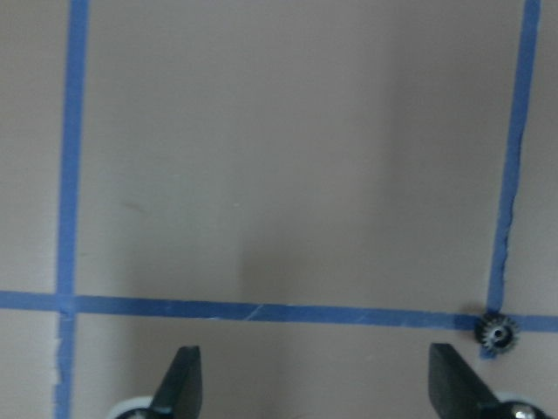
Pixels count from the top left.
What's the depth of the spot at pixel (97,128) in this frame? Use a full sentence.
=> Along the camera's viewing axis, the spot at pixel (97,128) is 21.5 cm out.
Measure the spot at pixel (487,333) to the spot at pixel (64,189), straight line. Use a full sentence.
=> The spot at pixel (64,189) lies at a distance from the spot at pixel (487,333) of about 25.0 cm.
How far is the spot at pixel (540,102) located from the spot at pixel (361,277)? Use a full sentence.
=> The real-world distance between the spot at pixel (540,102) and the spot at pixel (361,277) is approximately 14.1 cm.
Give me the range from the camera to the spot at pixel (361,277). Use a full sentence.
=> The spot at pixel (361,277) appears at a camera distance of 23.0 cm.
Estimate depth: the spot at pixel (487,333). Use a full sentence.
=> The scene depth at the spot at pixel (487,333) is 23.3 cm.
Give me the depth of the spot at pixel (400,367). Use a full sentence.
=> From where the picture was taken, the spot at pixel (400,367) is about 23.5 cm away.
